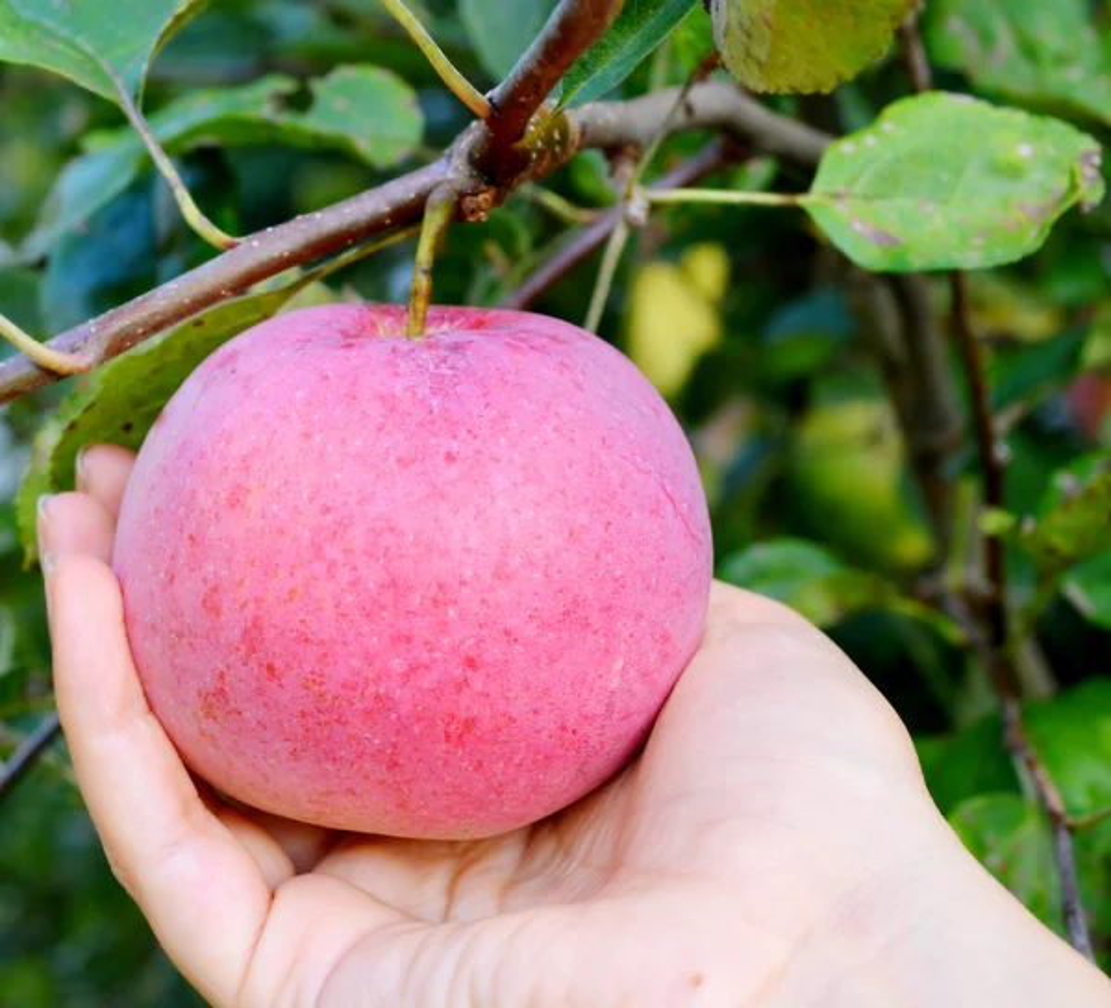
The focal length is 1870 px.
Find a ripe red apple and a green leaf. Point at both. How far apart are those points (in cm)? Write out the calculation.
Ripe red apple: at (415, 567), depth ≈ 24.8 cm
Green leaf: at (237, 123), depth ≈ 32.9 cm
Offset across the image ≈ 8.4 cm
Depth offset = 32.9 - 24.8 = 8.1 cm
Distance = sqrt(offset across the image^2 + depth offset^2) = sqrt(8.4^2 + 8.1^2) = 11.7 cm
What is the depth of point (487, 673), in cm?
25.2
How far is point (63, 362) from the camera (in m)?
0.253
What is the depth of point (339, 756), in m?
0.256
